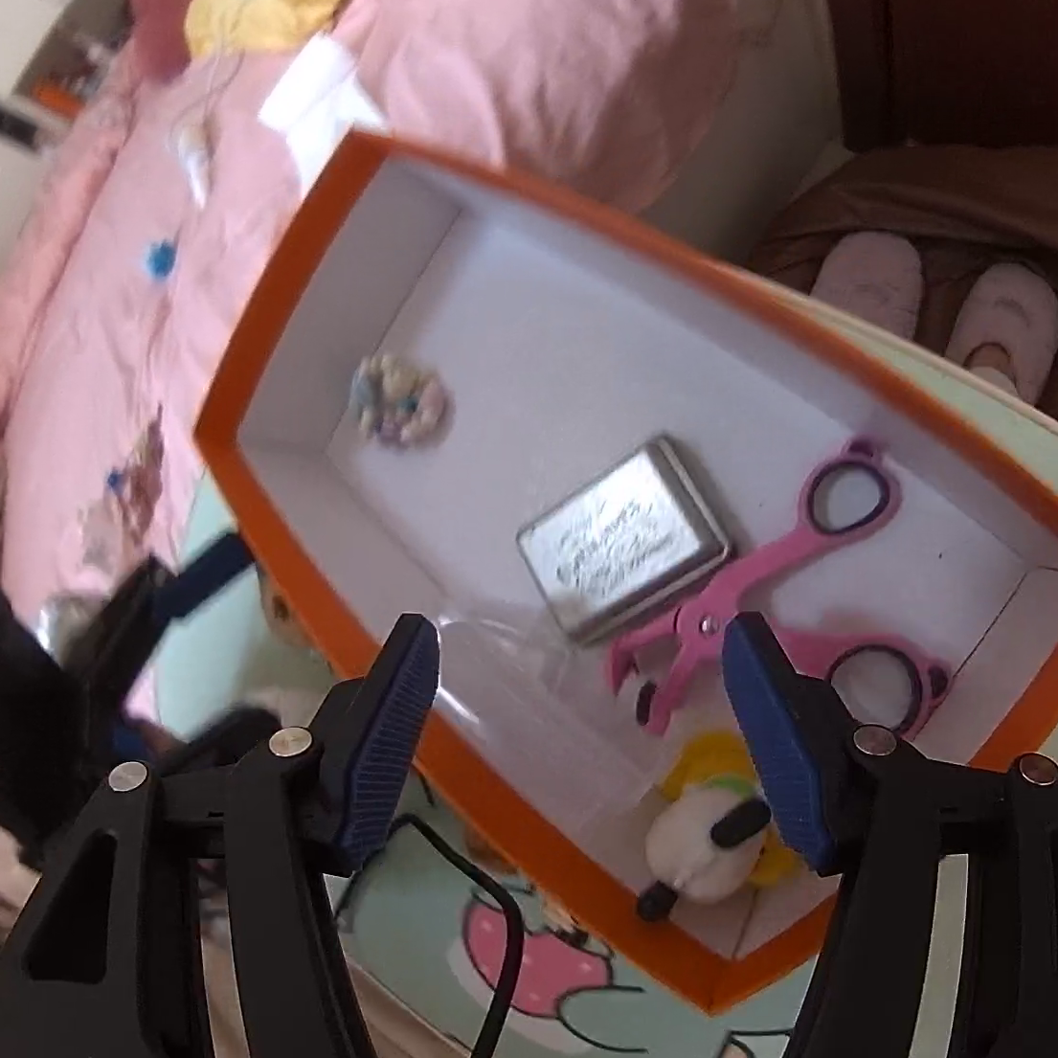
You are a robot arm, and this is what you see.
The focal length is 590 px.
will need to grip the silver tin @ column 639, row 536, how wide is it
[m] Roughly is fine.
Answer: ~0.04m
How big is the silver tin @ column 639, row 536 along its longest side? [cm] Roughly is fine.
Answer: ~5cm
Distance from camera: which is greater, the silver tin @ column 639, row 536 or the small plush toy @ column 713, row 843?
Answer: the silver tin
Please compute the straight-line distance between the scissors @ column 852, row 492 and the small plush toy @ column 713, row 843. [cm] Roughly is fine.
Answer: ~10cm
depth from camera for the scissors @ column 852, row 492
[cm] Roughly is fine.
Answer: ~15cm
